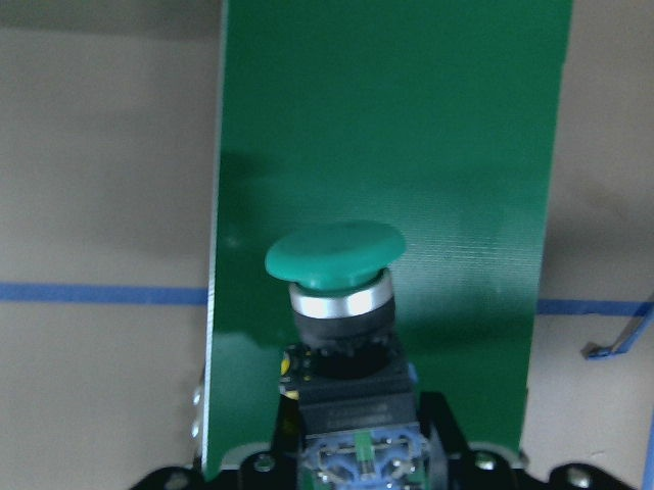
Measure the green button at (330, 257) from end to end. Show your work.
True size ≈ 4.6 cm
Edges: (266, 267), (405, 247)
Apparent size = √((405 − 266)² + (267 − 247)²) = 140 px
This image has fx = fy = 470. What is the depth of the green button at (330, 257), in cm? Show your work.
Distance from the camera = focal length × true size ÷ apparent size = 470 × 4.6 ÷ 140 = 15.4 cm
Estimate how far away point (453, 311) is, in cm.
21.5
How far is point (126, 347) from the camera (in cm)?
26.4
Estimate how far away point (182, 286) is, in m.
0.27
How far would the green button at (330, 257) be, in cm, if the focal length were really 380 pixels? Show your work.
Distance from the camera = focal length × true size ÷ apparent size = 380 × 4.6 ÷ 140 = 12.5 cm
